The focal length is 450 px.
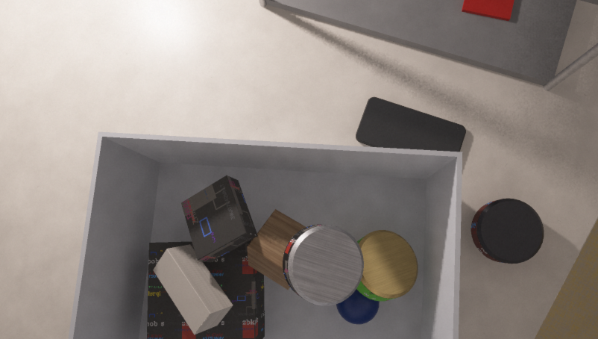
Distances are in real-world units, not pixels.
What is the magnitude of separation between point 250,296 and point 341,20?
413 mm

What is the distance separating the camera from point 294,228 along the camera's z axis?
52.8 cm

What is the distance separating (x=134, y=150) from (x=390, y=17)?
0.41 meters

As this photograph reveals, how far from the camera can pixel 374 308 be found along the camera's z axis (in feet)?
1.85

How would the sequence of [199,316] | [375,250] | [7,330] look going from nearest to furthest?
1. [199,316]
2. [375,250]
3. [7,330]

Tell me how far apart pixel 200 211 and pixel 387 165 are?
0.762ft

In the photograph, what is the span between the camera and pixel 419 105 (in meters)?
0.65

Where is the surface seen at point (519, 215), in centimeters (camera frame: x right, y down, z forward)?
(28.8, 6.0, 58.2)

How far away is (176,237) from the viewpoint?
649 mm

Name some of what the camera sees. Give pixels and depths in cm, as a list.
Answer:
- can (323, 264): 47.2 cm
- block (192, 288): 50.0 cm

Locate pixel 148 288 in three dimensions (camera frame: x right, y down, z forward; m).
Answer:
(-0.190, 0.150, 0.567)

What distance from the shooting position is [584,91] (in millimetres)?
635

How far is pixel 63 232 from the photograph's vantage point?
66.8 centimetres

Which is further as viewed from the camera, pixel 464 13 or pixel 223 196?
pixel 464 13

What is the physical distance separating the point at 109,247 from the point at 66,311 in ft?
0.63

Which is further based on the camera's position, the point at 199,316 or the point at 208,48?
the point at 208,48

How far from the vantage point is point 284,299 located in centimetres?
62.2

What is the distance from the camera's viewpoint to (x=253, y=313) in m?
0.55
